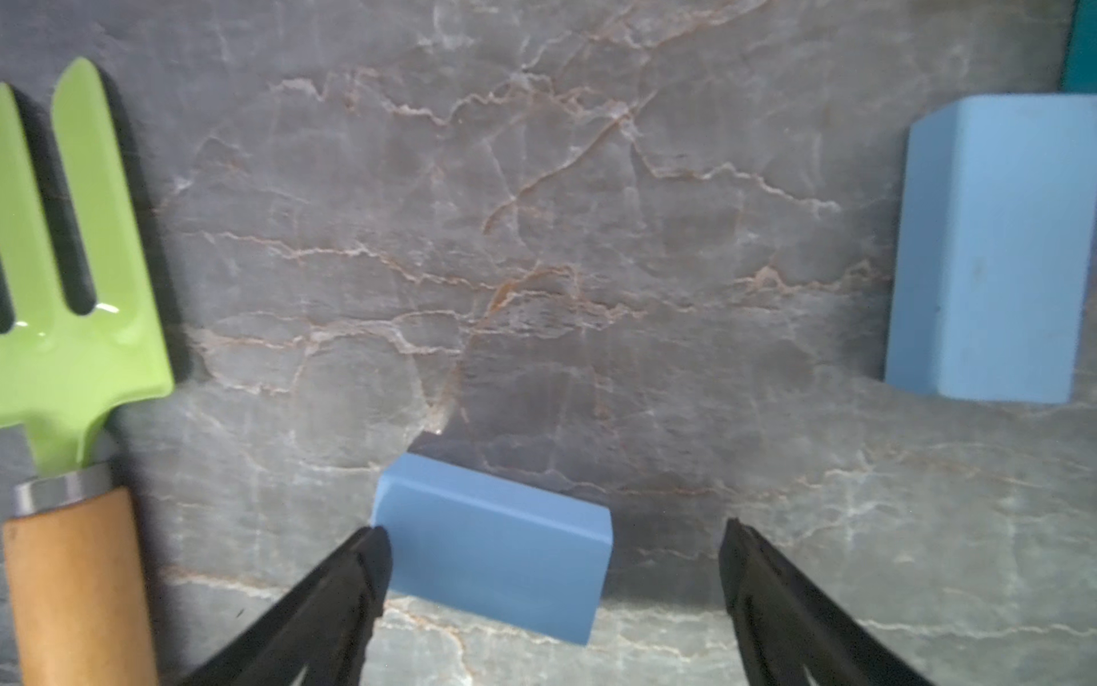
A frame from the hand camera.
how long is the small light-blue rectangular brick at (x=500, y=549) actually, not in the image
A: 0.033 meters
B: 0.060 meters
B
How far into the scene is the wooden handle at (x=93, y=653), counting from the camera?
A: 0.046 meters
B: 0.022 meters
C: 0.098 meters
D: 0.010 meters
C
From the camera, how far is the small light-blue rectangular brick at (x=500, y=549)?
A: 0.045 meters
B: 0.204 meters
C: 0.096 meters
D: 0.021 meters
C
